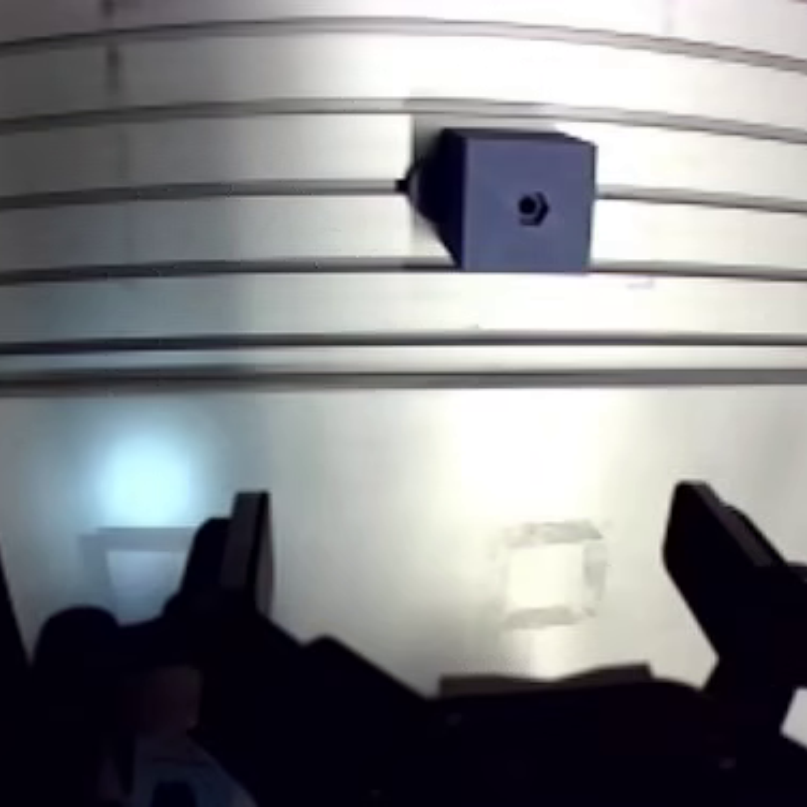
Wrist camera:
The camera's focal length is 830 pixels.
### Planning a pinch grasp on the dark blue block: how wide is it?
about 75 millimeters

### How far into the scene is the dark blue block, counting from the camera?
about 421 millimeters

